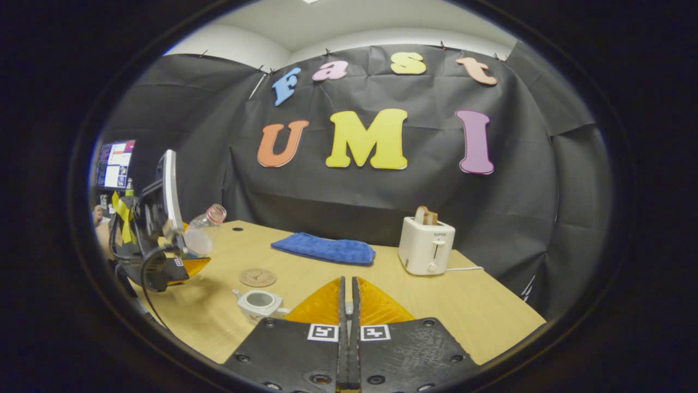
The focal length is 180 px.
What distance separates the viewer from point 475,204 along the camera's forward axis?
23.65 inches

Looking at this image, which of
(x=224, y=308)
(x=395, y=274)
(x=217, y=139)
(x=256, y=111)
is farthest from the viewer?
(x=256, y=111)

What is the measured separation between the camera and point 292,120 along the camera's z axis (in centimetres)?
90.5

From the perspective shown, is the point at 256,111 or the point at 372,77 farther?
the point at 256,111

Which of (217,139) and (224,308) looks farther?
(217,139)

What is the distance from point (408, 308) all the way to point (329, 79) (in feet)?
4.166

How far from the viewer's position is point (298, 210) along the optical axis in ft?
2.936

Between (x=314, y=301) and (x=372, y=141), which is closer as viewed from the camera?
(x=314, y=301)

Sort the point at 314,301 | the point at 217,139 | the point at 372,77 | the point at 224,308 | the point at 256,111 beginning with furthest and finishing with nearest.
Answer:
the point at 256,111, the point at 217,139, the point at 372,77, the point at 224,308, the point at 314,301

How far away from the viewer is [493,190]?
1.833 ft

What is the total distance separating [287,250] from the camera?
601mm

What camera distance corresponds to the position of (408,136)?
0.661 m

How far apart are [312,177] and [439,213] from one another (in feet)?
1.968

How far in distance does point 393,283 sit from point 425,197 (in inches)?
16.25

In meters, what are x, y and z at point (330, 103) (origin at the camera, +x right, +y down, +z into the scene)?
(-0.090, -0.665, 0.800)

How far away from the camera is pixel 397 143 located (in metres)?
0.682

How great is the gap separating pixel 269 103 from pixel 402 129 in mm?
998

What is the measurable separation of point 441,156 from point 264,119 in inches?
44.85

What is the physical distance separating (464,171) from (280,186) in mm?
887

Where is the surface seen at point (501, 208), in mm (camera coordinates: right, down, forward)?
(659, -25, 553)

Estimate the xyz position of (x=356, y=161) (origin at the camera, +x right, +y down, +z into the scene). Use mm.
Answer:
(44, -259, 758)

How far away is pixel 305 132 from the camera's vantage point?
0.865m

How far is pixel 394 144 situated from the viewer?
687mm
